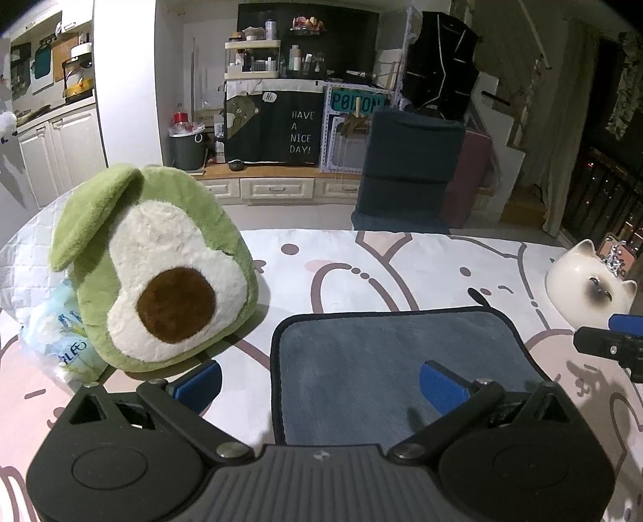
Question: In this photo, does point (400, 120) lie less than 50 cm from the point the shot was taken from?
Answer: No.

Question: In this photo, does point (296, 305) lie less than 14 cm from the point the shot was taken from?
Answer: No.

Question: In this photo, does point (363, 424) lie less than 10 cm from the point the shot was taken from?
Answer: No.

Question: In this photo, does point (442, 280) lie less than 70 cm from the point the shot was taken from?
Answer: Yes.

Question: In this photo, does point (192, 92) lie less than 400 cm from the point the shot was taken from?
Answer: Yes.

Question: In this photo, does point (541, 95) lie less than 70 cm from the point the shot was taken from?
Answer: No.

